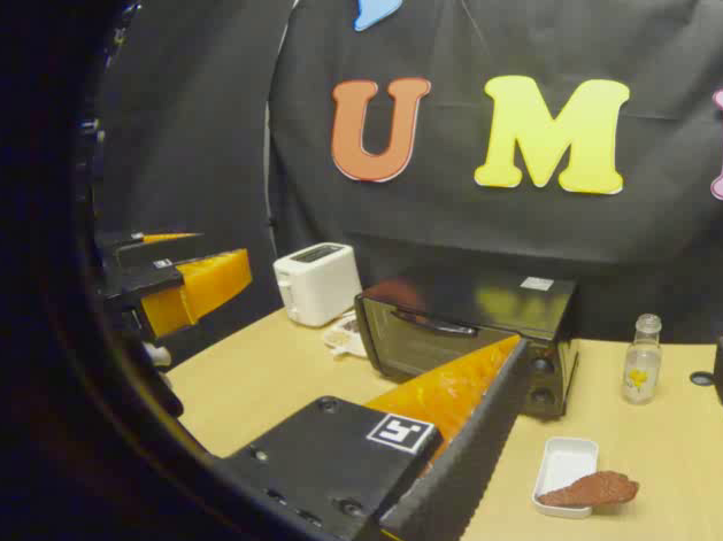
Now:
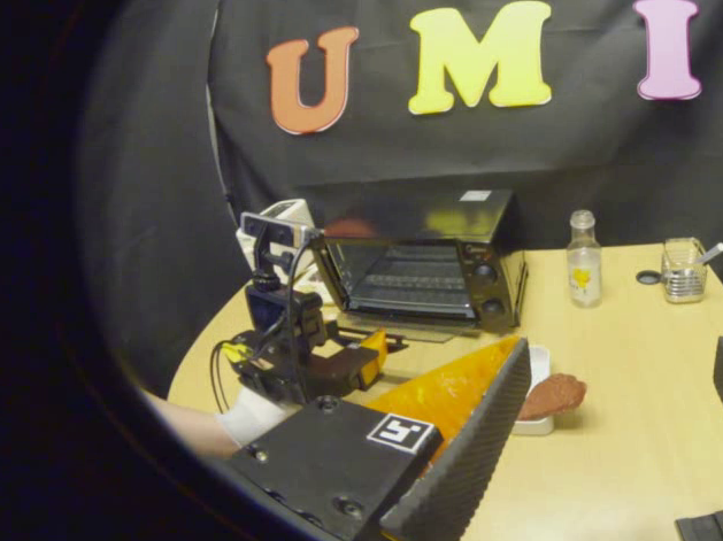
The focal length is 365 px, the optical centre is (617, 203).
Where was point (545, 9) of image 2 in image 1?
[623, 91]
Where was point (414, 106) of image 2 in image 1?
[480, 176]
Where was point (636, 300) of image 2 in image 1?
[687, 400]
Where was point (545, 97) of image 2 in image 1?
[616, 186]
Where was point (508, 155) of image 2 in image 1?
[572, 242]
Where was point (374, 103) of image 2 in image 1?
[439, 165]
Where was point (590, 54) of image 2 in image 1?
[665, 145]
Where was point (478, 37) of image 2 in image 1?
[553, 113]
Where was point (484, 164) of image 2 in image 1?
[547, 248]
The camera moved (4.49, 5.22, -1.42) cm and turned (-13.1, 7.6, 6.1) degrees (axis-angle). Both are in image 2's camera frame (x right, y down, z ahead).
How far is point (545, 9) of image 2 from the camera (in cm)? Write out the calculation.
Match in image 1: (623, 91)
Lens distortion: too large to triangulate
Depth ≈ 75.0 cm
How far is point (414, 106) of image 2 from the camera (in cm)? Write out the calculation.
Match in image 1: (480, 176)
Lens distortion: too large to triangulate
Depth ≈ 76.8 cm
